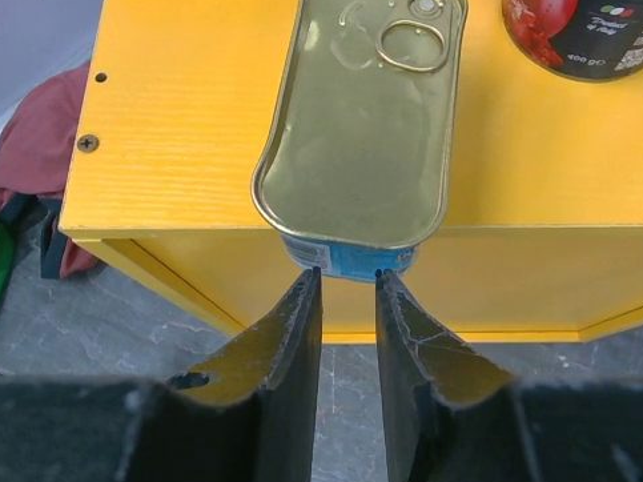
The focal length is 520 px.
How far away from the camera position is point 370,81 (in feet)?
0.519

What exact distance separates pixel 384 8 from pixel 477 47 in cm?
7.2

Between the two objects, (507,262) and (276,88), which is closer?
(276,88)

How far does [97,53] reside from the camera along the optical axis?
0.744 feet

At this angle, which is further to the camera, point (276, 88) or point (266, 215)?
point (276, 88)

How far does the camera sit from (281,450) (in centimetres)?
6.3

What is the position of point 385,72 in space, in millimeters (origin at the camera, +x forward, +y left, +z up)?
(158, -20, 52)

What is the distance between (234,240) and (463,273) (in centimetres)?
13.2

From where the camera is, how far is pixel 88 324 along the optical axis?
0.548 m

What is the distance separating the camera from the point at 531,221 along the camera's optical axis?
0.191 m

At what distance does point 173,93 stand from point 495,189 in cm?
13.7

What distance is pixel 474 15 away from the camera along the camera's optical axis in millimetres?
223

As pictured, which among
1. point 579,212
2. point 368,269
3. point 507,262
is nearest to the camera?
point 368,269

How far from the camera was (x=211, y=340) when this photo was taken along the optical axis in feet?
1.755

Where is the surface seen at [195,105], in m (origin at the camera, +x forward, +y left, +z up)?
(0.215, 0.052, 0.056)

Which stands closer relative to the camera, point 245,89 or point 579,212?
point 579,212

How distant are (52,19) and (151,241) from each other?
0.567 meters

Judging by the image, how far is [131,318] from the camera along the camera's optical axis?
1.794ft

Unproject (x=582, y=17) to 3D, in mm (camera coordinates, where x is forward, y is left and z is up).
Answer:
(180, -95, 81)

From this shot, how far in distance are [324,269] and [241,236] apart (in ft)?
0.183

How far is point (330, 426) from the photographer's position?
0.502 meters

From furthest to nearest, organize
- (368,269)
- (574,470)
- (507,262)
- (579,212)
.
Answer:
(507,262)
(579,212)
(368,269)
(574,470)

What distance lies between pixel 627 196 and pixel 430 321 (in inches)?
5.30
